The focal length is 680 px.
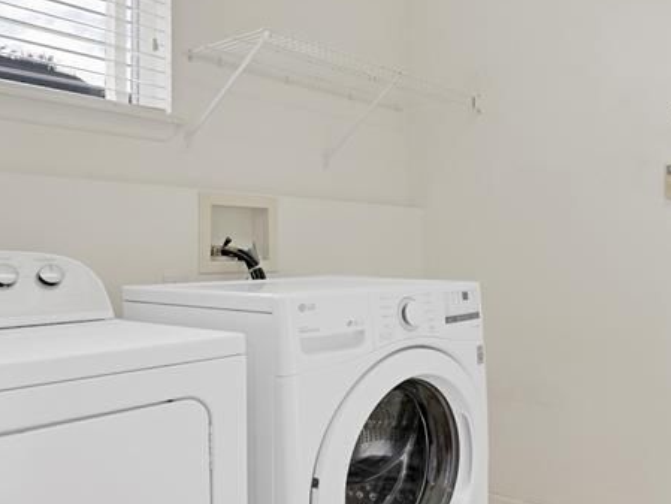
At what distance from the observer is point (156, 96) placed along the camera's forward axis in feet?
7.25

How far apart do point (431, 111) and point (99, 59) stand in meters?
1.28

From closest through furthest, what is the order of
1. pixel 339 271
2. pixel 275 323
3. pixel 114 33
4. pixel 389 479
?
pixel 275 323 < pixel 389 479 < pixel 114 33 < pixel 339 271

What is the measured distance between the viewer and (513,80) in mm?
2513

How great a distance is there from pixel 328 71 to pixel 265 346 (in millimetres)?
1470

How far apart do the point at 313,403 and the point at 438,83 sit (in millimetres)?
1767

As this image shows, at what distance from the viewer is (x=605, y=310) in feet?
7.29

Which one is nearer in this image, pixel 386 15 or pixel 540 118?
pixel 540 118

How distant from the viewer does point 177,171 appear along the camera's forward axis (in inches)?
87.3

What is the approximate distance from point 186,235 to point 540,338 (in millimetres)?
1276

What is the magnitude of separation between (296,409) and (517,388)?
1.40 meters

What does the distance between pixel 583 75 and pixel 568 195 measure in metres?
0.43

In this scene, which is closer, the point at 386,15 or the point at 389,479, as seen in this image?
the point at 389,479

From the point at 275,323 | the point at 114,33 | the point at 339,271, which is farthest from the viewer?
the point at 339,271

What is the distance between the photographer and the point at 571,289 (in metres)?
2.32

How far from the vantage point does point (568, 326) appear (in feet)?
7.67

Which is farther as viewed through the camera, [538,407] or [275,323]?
[538,407]

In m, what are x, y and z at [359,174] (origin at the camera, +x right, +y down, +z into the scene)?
(0.12, -0.31, 2.74)

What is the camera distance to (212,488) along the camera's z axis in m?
1.22

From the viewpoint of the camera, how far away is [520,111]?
8.15 feet

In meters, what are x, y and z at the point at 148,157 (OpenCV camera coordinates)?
(-0.53, -0.28, 2.16)

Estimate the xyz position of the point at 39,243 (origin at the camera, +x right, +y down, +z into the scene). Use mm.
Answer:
(-709, -27, 1885)

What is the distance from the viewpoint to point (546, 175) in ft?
7.89
